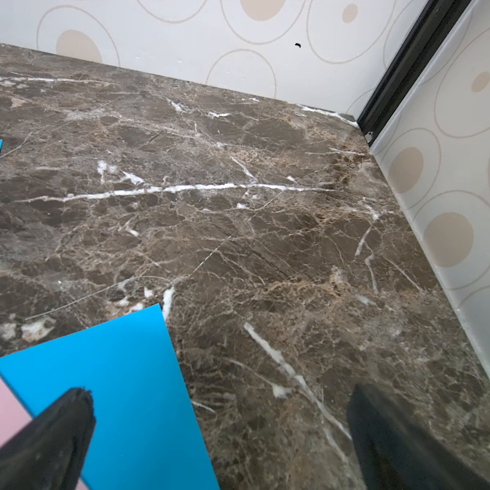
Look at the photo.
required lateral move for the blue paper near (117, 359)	Left
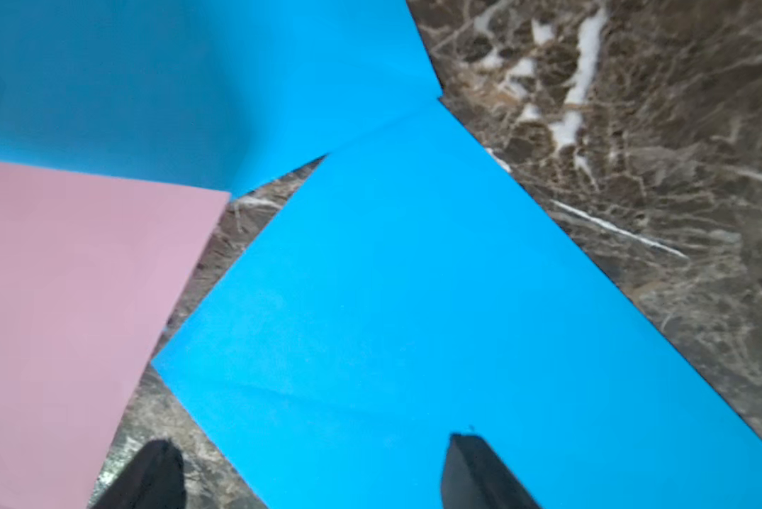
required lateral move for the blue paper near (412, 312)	Right
